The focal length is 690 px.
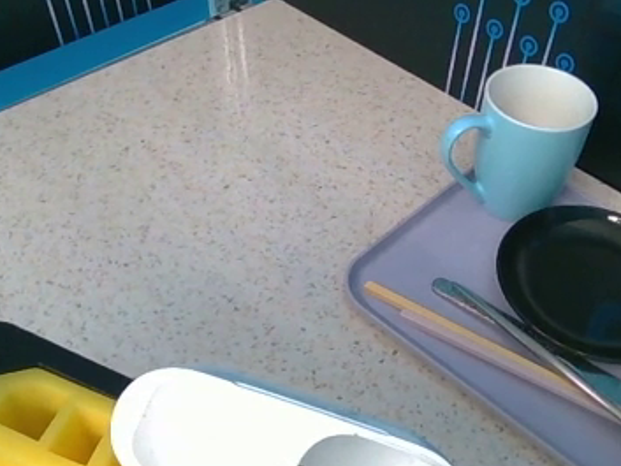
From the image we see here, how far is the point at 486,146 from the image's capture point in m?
0.513

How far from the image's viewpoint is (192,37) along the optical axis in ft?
2.470

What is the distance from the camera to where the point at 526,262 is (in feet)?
1.656

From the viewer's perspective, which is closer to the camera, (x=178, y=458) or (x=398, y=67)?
(x=178, y=458)

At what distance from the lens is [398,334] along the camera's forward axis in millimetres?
468

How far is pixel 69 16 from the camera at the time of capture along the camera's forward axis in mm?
748

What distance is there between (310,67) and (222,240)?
0.832 feet

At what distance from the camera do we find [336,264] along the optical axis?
0.525m

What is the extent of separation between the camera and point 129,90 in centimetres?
68.4

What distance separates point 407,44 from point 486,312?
334 millimetres

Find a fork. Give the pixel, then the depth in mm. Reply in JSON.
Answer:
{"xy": [614, 410], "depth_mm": 410}

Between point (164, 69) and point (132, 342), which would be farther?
point (164, 69)

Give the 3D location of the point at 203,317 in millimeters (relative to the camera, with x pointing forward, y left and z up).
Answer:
(493, 75, -60)

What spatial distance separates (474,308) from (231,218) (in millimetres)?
206

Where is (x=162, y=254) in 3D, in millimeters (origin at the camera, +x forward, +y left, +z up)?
(535, 112, -17)

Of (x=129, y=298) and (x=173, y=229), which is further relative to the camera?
(x=173, y=229)

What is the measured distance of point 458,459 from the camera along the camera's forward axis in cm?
41.4

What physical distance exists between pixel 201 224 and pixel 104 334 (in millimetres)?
120
